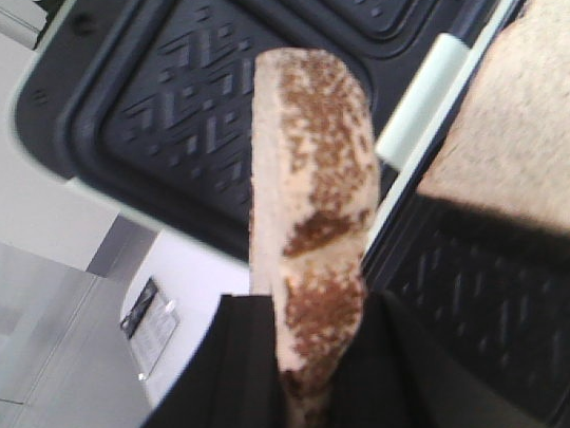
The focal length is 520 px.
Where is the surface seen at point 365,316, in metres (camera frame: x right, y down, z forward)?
(0.015, 0.019, 0.098)

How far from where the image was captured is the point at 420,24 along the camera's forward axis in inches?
10.52

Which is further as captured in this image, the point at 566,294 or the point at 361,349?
the point at 566,294

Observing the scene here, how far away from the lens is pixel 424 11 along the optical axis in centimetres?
26.7

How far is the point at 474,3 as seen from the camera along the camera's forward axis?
10.46 inches

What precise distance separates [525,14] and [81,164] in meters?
0.214

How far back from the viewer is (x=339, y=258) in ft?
0.257

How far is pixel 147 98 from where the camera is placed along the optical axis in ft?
0.794

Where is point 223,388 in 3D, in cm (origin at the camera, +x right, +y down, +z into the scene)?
(-0.9, 2.6, 8.0)

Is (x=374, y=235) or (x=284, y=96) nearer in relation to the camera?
(x=284, y=96)

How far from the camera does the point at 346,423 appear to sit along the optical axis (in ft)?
0.250

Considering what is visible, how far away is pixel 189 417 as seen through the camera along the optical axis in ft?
0.244

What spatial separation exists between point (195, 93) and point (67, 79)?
5.6 centimetres

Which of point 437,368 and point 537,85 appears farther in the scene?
point 537,85

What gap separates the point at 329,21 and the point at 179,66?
7.8 centimetres

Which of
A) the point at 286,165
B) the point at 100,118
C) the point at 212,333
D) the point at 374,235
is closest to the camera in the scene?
the point at 286,165

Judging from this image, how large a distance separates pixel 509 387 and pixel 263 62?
146mm

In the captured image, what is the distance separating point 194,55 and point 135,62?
0.027 m

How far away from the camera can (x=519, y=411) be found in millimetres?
73

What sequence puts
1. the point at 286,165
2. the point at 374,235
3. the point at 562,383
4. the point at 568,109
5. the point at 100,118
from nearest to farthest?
the point at 286,165, the point at 562,383, the point at 568,109, the point at 100,118, the point at 374,235

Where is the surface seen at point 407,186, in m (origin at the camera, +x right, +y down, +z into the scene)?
(0.062, -0.014, 0.257)

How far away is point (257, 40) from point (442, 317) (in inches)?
6.04

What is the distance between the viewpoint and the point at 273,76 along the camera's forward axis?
0.084 metres
